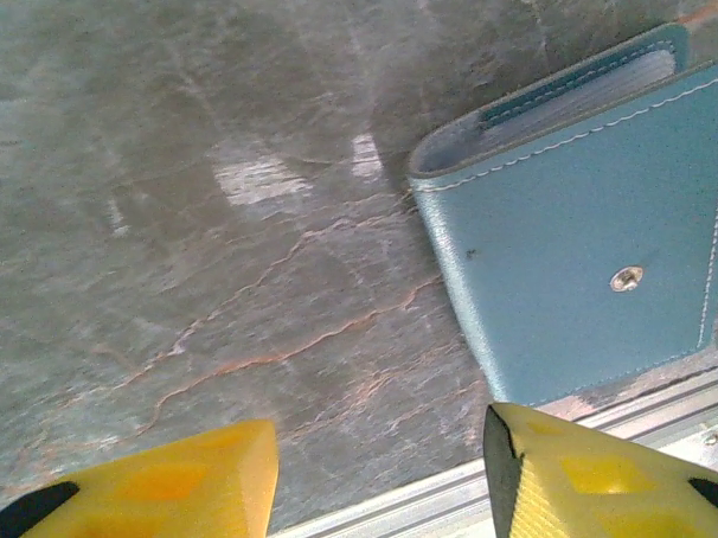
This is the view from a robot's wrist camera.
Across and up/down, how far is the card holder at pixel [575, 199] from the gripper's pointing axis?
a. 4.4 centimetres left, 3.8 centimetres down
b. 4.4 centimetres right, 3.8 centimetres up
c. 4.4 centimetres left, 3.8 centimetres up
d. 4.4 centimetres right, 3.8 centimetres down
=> b
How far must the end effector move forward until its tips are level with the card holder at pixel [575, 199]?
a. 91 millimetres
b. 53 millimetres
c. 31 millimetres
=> c
